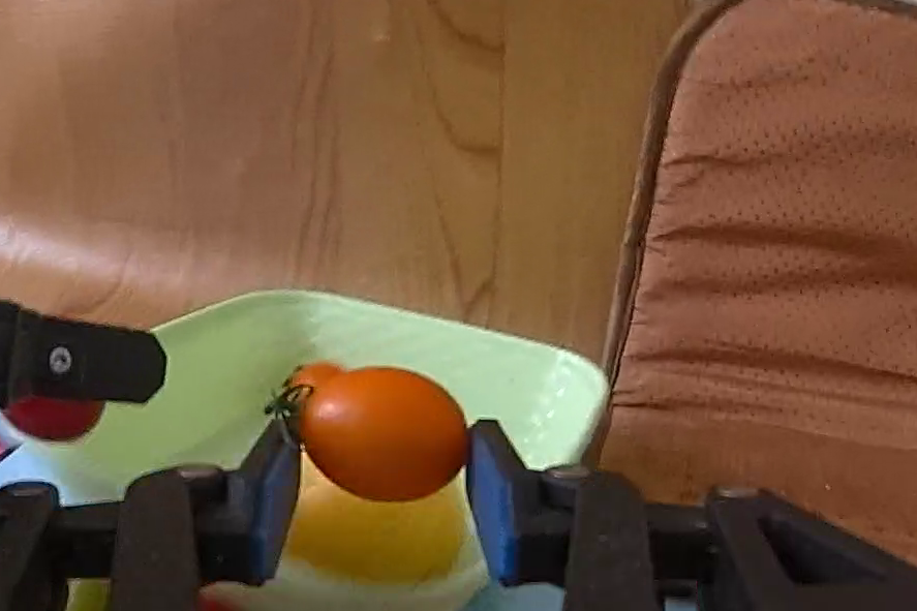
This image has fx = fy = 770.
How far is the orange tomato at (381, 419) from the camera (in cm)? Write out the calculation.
Real size ≈ 2.4 cm
Edges: (381, 367), (381, 500)
Size in pixels = 500 − 367 = 133 px
Distance from the camera = focal length × real size ÷ size in pixels = 770 × 2.4 ÷ 133 = 13.9 cm
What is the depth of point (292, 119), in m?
0.42
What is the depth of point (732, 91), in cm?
33.9
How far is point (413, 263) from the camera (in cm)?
43.7
